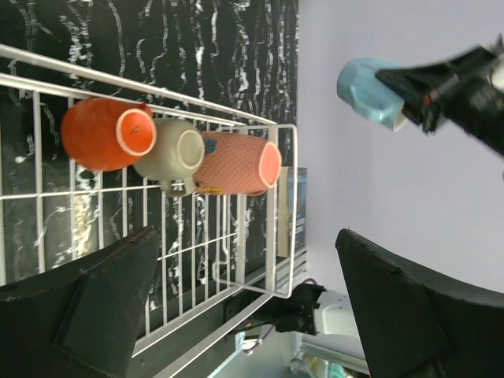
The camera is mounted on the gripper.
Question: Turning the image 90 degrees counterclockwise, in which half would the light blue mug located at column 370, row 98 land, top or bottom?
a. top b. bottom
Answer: a

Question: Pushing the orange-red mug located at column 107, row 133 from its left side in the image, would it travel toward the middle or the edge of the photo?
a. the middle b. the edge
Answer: a

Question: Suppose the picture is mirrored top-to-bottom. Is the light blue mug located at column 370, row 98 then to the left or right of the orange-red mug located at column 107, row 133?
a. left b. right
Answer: b

